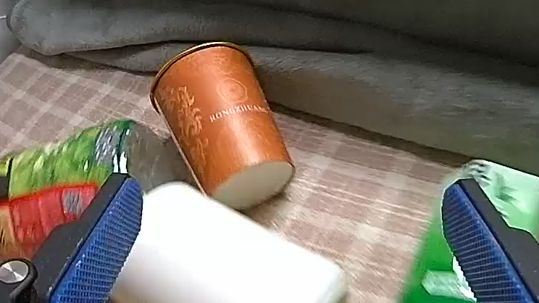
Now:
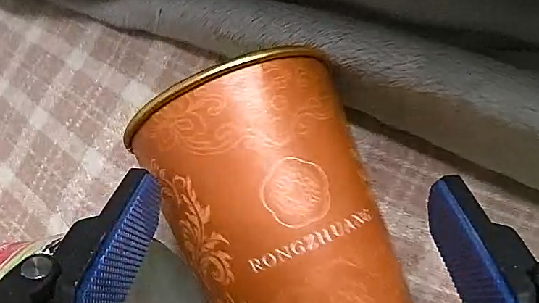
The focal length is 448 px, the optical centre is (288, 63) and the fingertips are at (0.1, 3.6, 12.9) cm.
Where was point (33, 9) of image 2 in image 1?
[73, 65]
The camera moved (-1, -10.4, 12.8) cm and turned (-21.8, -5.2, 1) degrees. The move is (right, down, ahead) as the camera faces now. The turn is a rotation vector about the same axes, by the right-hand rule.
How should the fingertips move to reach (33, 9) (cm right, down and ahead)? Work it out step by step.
Same point in image 1: (73, 65)
Lens distortion: too large to triangulate
Depth ≈ 23.3 cm
Right of the camera ≈ -15.1 cm
Down from the camera ≈ -3.2 cm
Offset = (right, down, depth) − fingertips = (-15.1, -3.2, 23.3) − (0.1, 3.6, 12.9) = (-15.2, -6.8, 10.4) cm
Would closing now pinch that exact spot? no
